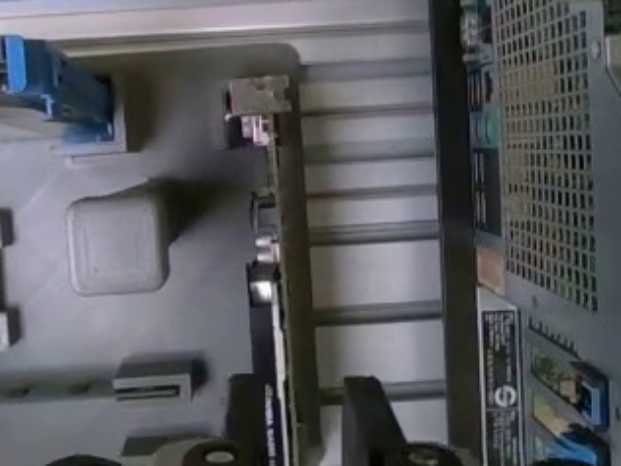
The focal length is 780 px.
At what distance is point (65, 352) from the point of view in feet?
1.217

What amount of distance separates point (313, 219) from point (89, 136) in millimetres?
114

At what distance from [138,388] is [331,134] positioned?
0.487ft

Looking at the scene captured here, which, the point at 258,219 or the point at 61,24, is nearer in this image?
the point at 258,219

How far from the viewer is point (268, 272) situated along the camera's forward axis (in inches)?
12.03

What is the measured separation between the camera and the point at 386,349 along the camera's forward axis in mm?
390

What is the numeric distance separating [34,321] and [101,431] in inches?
2.43

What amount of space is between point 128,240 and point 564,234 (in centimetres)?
14.3

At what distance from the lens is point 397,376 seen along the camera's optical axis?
15.43 inches

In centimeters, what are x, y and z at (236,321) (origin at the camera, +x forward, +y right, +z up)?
(37.7, -3.6, -4.2)

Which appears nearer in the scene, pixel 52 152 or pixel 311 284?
pixel 52 152

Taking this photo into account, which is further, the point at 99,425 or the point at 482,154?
the point at 99,425

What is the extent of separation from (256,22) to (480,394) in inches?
8.06

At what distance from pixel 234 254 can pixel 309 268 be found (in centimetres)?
3.7

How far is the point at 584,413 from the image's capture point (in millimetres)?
250

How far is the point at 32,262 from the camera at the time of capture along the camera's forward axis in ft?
1.194

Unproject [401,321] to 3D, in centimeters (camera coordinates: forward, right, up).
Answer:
(38.9, 4.4, -4.2)

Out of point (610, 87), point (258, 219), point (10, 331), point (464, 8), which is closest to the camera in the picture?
point (610, 87)

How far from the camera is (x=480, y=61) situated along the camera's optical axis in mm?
335

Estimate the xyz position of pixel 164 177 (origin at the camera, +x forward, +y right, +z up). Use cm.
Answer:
(36.5, -7.0, 2.6)

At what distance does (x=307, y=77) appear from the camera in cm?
37.3

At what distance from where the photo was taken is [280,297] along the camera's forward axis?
303mm

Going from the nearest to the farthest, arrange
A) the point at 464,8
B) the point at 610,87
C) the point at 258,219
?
the point at 610,87 < the point at 258,219 < the point at 464,8
